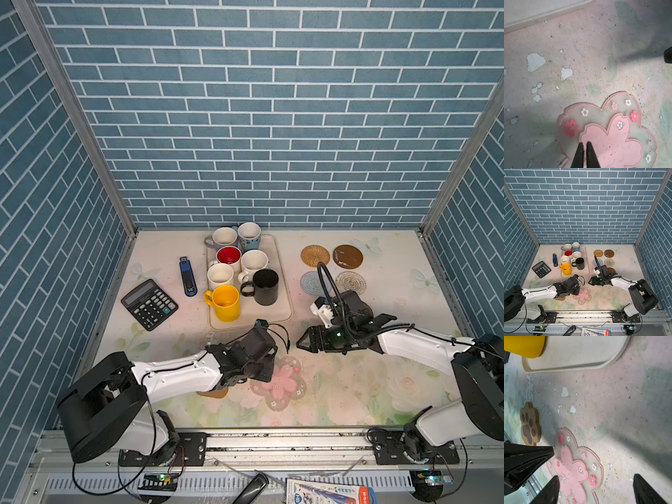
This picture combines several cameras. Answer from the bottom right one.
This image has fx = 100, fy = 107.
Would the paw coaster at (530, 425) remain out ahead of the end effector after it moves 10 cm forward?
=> yes
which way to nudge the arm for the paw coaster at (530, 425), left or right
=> Left!
